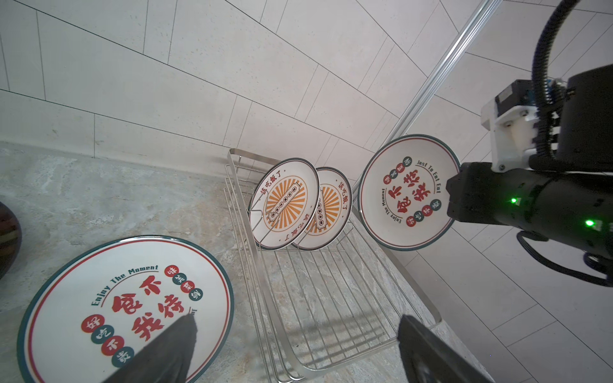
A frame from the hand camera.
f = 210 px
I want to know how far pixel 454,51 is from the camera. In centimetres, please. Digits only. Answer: 64.4
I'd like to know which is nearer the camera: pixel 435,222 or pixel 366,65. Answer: pixel 435,222
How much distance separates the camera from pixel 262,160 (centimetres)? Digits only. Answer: 49.9
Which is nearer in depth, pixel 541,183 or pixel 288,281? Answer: pixel 541,183
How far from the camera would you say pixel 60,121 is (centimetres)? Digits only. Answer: 38.0
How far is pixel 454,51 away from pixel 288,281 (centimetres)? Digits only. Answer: 78.6
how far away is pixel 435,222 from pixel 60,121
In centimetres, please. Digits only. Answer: 67.1
